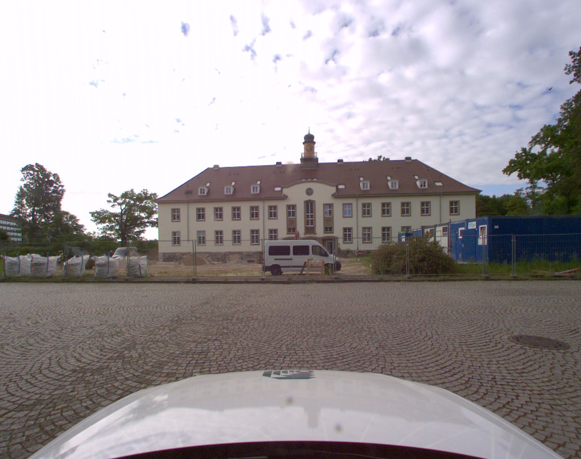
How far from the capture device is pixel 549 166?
49.4 m

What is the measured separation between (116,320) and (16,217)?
288 ft

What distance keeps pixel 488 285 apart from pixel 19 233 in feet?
307

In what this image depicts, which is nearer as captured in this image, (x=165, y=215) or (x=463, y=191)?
(x=463, y=191)

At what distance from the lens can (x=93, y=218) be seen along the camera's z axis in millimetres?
76867

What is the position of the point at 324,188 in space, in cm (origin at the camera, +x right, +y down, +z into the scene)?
(521, -622, 4970)

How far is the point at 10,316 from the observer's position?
24.6ft

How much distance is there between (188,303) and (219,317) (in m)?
2.22

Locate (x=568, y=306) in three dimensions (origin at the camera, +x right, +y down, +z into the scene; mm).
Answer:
(6930, 1900, 7836)

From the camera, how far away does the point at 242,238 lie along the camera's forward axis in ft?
164

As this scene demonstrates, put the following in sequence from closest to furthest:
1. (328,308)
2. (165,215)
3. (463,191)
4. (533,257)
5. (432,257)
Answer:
(328,308)
(432,257)
(533,257)
(463,191)
(165,215)

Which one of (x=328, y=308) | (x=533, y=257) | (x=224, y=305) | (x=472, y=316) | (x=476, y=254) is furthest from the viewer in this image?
(x=476, y=254)

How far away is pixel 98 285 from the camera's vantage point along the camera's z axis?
1454cm

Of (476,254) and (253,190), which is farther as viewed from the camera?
(253,190)

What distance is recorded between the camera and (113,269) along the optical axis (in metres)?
16.5

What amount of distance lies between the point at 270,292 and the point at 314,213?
129 ft

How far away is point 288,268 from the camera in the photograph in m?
20.9

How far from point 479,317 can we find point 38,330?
9106 mm

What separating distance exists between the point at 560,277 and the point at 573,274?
159 cm

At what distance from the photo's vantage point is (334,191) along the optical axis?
49590 millimetres

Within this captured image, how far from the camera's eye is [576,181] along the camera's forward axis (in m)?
36.7

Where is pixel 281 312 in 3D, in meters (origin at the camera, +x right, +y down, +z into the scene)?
(-0.23, 1.96, 7.36)

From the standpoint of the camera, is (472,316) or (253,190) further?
(253,190)
